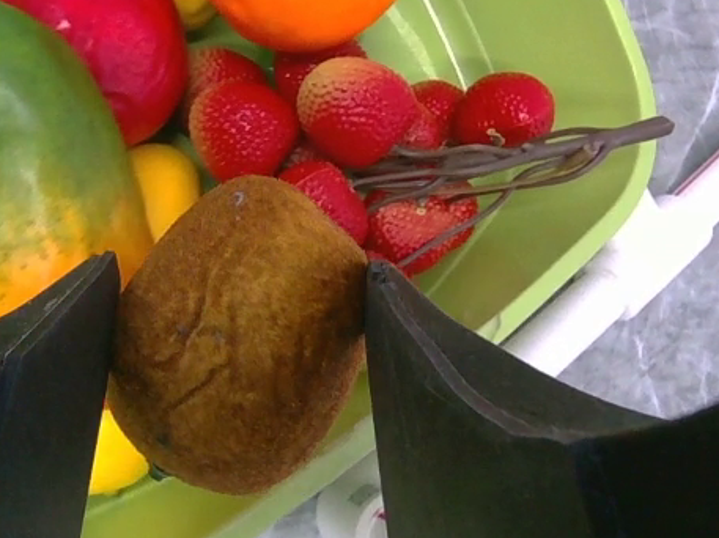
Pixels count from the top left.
The brown fruit located at (241, 307) measures 0.049 m across.
When the brown fruit located at (241, 307) and the green tray located at (510, 5) are compared by camera distance, the farther is the green tray.
